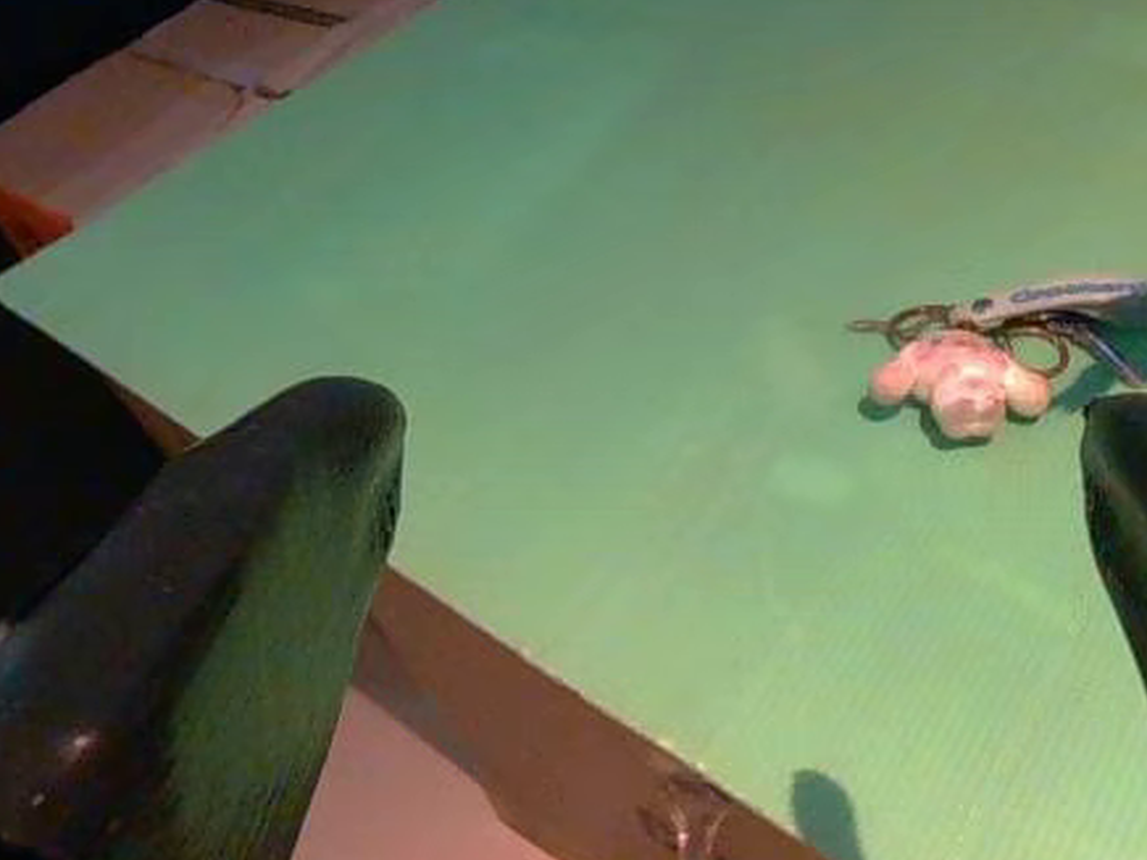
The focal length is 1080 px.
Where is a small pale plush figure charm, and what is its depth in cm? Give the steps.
Position in the image: (958, 374)
Opposite edges: (896, 353), (1034, 418)
Span in pixels = sqrt((1034 - 896)**2 + (418 - 353)**2) = 153 px
Real span ~ 4.6 cm
Distance = focal length * real span / span in pixels = 1080 * 4.6 / 153 = 32.5 cm
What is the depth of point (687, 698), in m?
0.283
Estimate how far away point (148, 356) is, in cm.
40.6
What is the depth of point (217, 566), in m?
0.067
